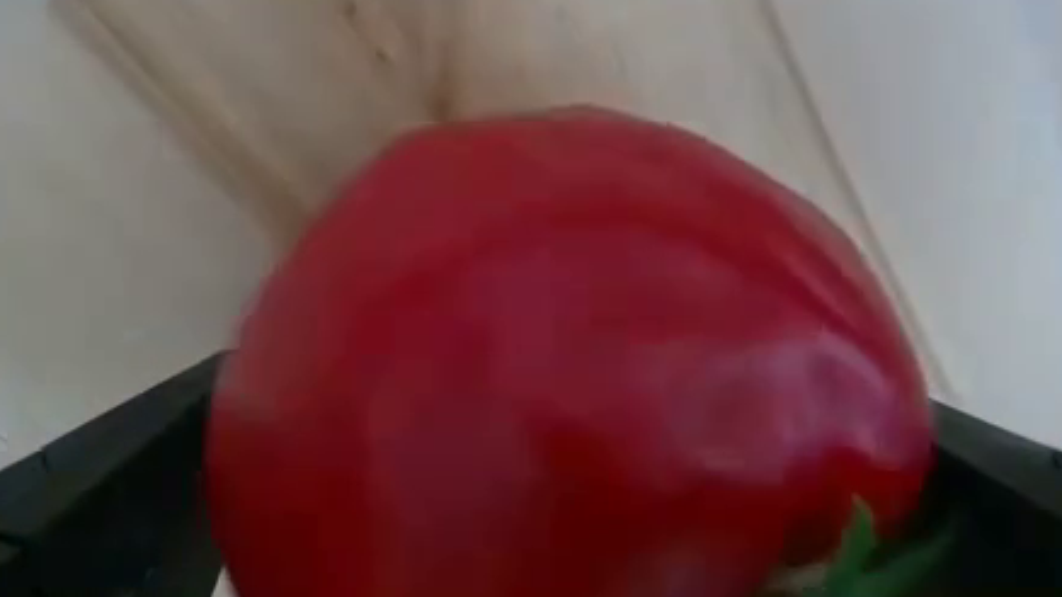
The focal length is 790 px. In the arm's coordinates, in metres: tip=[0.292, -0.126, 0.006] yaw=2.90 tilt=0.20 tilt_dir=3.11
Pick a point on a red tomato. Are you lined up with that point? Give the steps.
Red tomato: pixel (561, 401)
Going straight down, the gripper lands at: (517, 388)
Offset right in the picture ≈ -0.008 m (as if seen from straight overhead; perspective puts the point's pixel right of the landing spot)
Offset up in the picture ≈ 0.021 m
Picture right, in the arm's axes = (cos(yaw), sin(yaw)) = (cos(2.90), sin(2.90)) = (-0.971, 0.239)
Picture up, in the arm's axes = (-sin(yaw), cos(yaw)) = (-0.239, -0.971)
Move = offset right × picture right + offset up × picture up = -0.008 × (-0.971, 0.239) + 0.021 × (-0.239, -0.971) = (0.003, -0.022) m
Goal = tip + move = (0.292, -0.126) + (0.003, -0.022) = (0.295, -0.148) m
Distance to move = √(0.003² + (-0.022)²) = 0.022 m
Lined up (within 0.02 m)? 0.022 ≥ 0.02, so no
